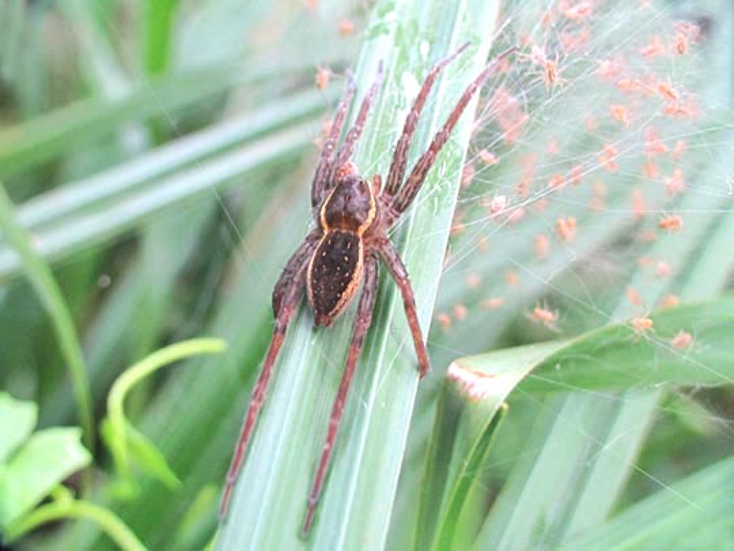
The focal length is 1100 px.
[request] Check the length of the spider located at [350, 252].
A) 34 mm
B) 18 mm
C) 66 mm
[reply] C) 66 mm
